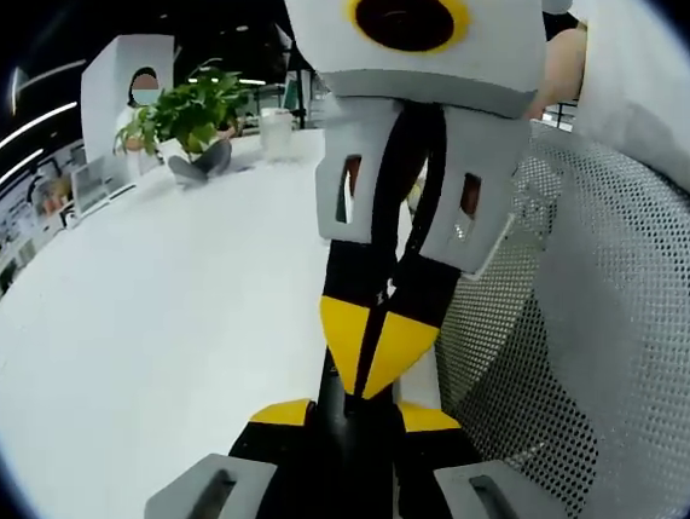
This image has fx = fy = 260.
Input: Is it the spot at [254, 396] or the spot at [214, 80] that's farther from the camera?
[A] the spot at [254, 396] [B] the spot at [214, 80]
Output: [B]
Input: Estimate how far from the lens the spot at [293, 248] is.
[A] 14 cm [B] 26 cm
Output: [B]
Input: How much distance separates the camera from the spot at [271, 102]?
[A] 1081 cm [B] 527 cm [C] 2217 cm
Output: [B]
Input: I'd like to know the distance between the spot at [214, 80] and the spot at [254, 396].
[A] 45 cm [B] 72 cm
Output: [B]
